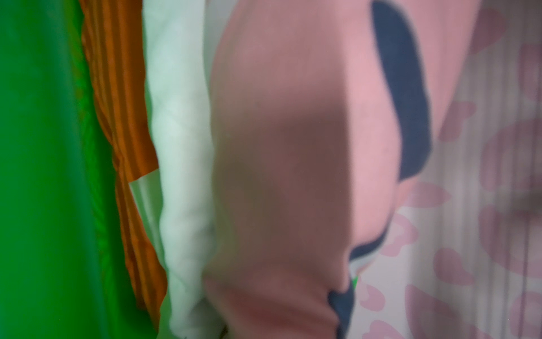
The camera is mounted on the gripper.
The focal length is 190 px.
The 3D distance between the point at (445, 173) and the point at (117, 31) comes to 28.0cm.
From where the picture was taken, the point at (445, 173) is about 19.7cm away.
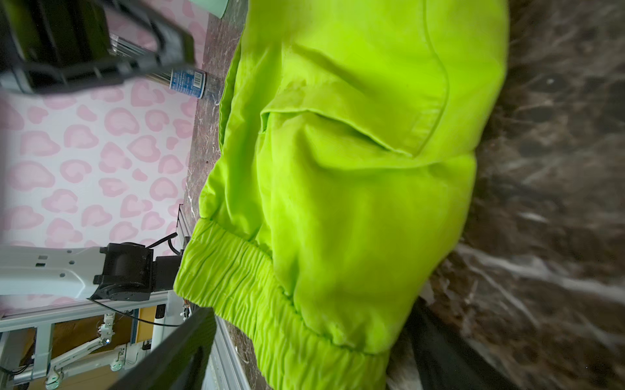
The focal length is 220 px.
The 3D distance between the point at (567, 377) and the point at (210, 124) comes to 48.5cm.
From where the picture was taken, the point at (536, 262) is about 6.6cm away.
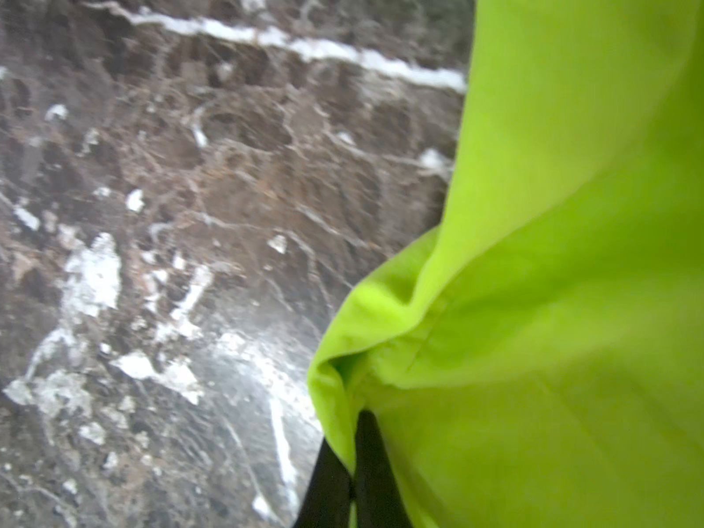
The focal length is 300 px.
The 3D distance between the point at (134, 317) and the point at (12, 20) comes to 15.3cm.
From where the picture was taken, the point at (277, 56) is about 11.3cm away.
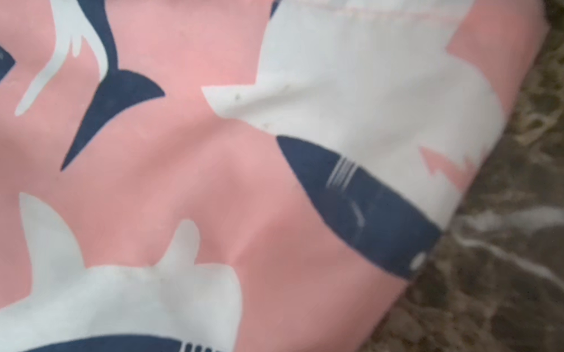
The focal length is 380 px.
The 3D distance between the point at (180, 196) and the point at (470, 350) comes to 7.9cm.
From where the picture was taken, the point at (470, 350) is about 9.0cm away.
